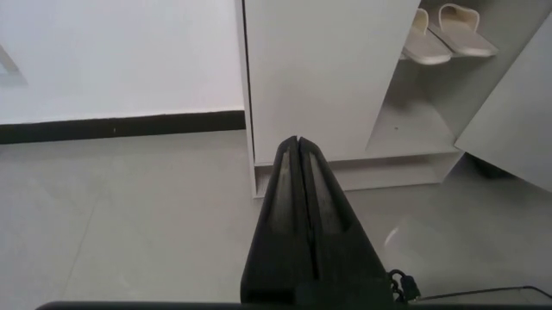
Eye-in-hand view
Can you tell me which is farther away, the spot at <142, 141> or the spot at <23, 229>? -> the spot at <142, 141>
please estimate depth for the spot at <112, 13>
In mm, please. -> about 648 mm
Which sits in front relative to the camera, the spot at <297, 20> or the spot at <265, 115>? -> the spot at <297, 20>
